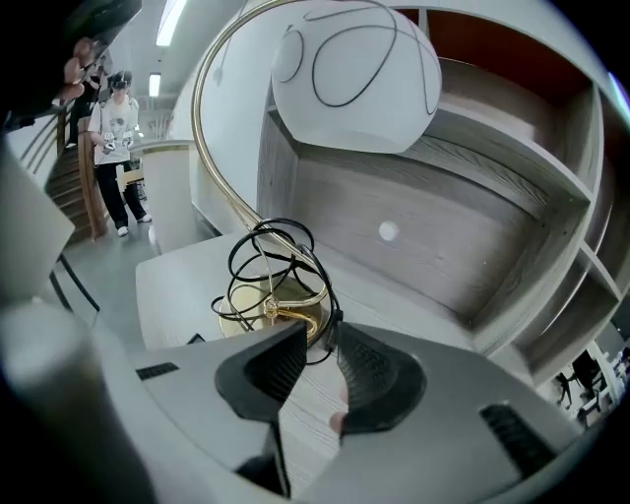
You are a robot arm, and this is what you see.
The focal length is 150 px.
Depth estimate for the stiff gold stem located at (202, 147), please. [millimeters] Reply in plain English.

In this image, the depth of the stiff gold stem located at (202, 147) is roughly 96mm.

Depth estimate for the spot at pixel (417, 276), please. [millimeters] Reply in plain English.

In this image, the depth of the spot at pixel (417, 276) is roughly 321mm.

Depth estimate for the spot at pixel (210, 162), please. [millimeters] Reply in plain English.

In this image, the depth of the spot at pixel (210, 162) is roughly 105mm.

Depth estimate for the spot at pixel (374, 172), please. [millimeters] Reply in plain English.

In this image, the depth of the spot at pixel (374, 172) is roughly 311mm.

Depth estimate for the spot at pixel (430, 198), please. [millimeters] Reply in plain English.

In this image, the depth of the spot at pixel (430, 198) is roughly 259mm.

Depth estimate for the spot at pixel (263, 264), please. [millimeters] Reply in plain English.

In this image, the depth of the spot at pixel (263, 264) is roughly 321mm.

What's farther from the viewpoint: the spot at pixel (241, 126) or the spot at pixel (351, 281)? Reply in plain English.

Of the spot at pixel (241, 126) and the spot at pixel (351, 281), the more remote from the camera is the spot at pixel (241, 126).

